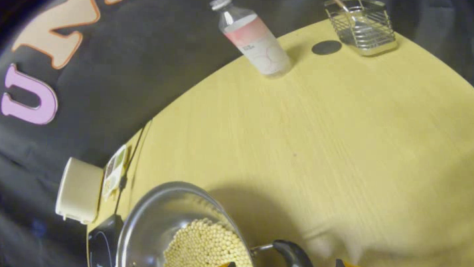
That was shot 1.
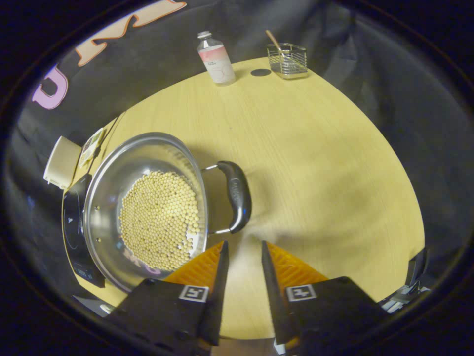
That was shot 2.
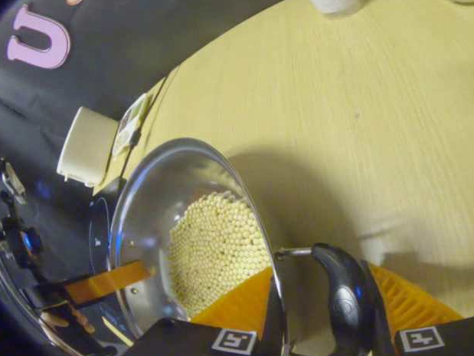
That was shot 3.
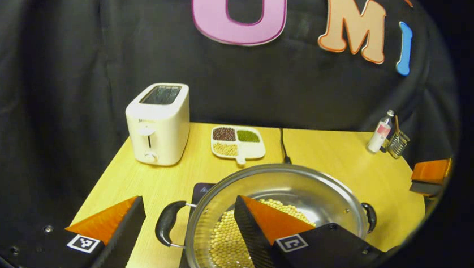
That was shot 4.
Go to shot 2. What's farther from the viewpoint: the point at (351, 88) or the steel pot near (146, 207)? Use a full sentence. Of the two, the point at (351, 88) and the steel pot near (146, 207), the farther is the point at (351, 88).
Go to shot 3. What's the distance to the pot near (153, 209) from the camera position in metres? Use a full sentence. The pot near (153, 209) lies at roughly 0.299m from the camera.
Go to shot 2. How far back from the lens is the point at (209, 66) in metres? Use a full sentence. From the lens, the point at (209, 66) is about 0.280m away.
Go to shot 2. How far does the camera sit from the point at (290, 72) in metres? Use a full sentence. The point at (290, 72) sits 0.272m from the camera.
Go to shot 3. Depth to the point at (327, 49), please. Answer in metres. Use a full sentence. Seen from the camera, the point at (327, 49) lies at a depth of 0.232m.
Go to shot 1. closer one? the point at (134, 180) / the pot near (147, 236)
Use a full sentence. In the comparison between the point at (134, 180) and the pot near (147, 236), the closer to the camera is the pot near (147, 236).
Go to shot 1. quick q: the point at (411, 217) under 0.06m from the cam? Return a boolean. False
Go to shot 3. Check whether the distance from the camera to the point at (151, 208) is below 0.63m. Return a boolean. True
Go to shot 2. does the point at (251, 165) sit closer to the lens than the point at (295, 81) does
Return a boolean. True
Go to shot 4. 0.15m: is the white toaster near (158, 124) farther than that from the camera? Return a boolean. True
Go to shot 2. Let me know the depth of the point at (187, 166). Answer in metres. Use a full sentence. The point at (187, 166) sits 0.211m from the camera.
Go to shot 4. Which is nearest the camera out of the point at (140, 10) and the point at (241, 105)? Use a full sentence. Looking at the point at (140, 10) and the point at (241, 105), what sits nearer the lens is the point at (140, 10).
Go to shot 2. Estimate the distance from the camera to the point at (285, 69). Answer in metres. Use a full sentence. The point at (285, 69) is at a depth of 0.269m.
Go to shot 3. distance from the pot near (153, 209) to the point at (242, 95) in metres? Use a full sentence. The estimated distance from the point at (242, 95) to the pot near (153, 209) is 0.198m.
